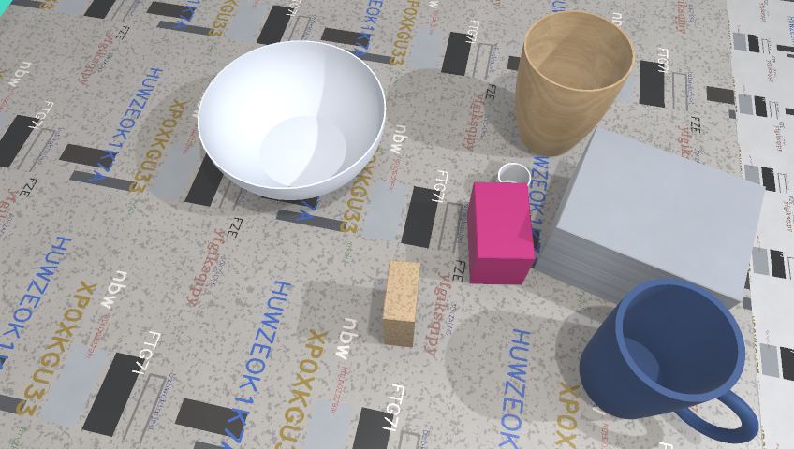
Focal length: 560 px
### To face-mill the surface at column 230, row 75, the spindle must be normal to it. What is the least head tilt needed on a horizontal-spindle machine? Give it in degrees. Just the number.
8

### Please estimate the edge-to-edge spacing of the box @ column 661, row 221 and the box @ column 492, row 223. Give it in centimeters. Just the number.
1.2

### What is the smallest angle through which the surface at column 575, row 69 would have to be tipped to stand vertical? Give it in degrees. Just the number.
8

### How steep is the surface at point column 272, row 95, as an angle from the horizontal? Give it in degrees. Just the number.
46

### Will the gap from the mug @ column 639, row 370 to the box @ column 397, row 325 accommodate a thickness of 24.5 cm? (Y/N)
N.

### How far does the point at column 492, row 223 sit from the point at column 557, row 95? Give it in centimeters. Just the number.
12.1

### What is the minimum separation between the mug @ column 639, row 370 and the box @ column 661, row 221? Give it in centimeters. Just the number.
1.6

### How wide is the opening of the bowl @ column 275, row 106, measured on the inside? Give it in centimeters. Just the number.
16.8

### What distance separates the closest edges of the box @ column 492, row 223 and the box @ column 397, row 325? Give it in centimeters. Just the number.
4.8

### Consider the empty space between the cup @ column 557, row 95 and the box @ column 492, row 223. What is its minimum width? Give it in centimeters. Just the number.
6.1

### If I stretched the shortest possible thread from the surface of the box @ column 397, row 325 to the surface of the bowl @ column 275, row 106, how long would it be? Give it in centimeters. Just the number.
8.9

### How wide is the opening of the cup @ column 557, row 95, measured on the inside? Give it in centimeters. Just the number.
9.0

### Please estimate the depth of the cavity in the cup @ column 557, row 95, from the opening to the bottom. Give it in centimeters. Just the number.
11.6

